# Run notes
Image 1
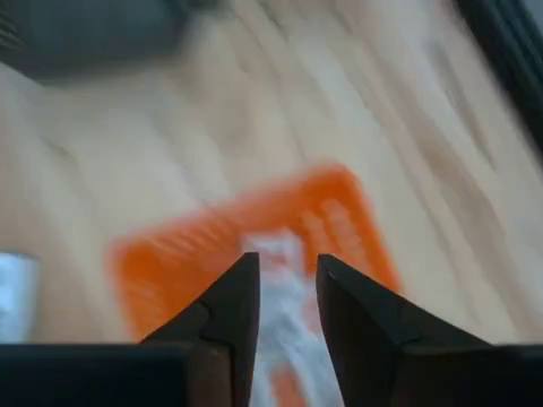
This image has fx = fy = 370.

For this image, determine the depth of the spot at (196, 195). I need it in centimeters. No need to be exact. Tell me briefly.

21 cm.

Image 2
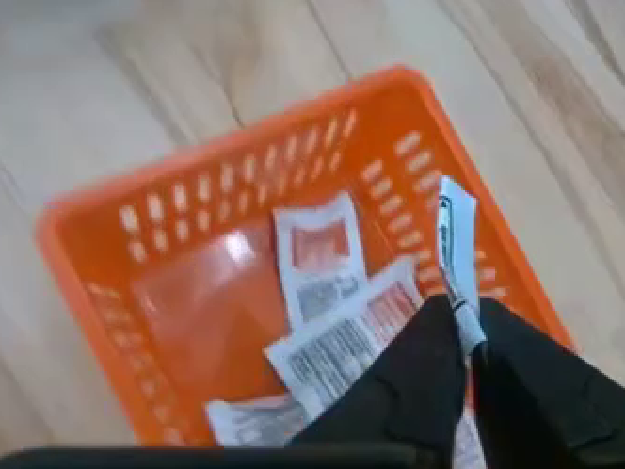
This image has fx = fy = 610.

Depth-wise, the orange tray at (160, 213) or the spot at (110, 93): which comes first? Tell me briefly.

That's the orange tray at (160, 213).

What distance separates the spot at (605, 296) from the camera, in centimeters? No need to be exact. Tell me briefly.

Close to 24 cm.

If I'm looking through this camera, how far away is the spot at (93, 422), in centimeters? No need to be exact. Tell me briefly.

The depth is 19 cm.

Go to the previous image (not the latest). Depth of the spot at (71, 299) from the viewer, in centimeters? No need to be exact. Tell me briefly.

18 cm from the camera.

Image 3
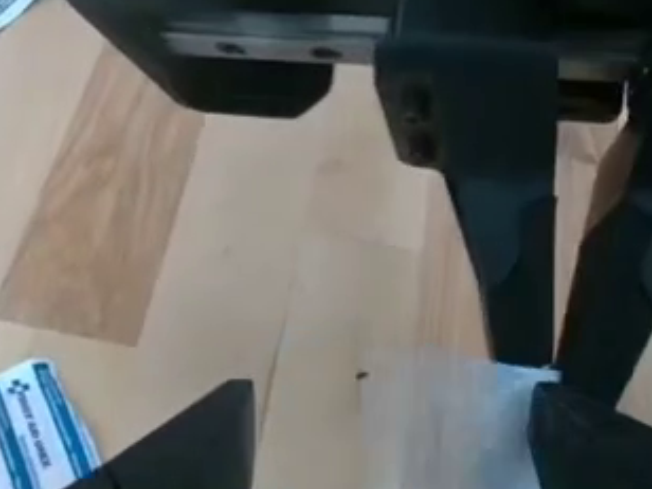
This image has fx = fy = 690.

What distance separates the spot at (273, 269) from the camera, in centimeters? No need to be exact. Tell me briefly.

The depth is 23 cm.

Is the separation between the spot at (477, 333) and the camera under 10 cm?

no

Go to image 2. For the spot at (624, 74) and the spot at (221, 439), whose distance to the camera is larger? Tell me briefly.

The farther one is the spot at (624, 74).

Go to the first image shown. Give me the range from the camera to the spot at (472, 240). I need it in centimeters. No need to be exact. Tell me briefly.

About 25 cm from the camera.

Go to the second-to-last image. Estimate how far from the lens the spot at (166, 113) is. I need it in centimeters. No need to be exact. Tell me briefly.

I'd say 22 cm.

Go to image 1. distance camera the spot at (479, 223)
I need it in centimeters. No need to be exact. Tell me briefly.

25 cm or so.

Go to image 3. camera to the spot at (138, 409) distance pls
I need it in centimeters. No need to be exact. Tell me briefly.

Approximately 20 cm.

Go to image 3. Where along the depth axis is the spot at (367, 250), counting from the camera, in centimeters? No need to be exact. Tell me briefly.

I'd estimate 24 cm.

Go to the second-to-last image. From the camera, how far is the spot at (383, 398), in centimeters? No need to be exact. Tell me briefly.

Close to 7 cm.

